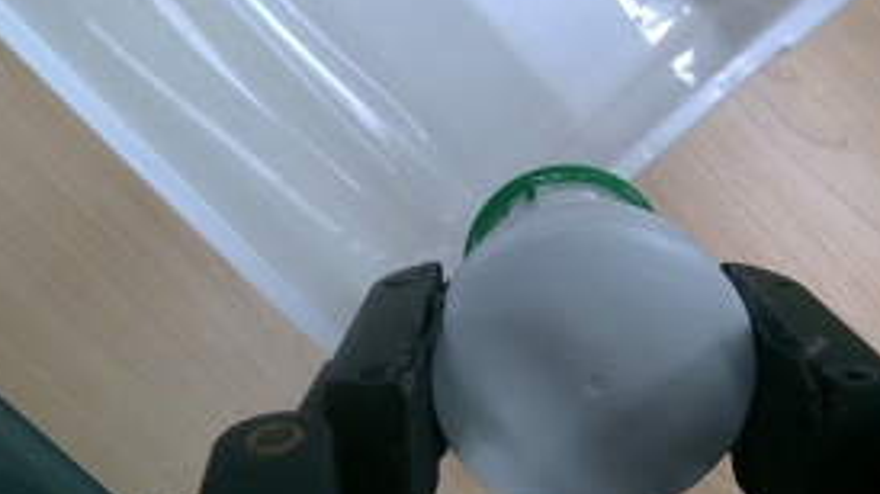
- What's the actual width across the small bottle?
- 1.6 inches
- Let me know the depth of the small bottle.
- 3.3 inches
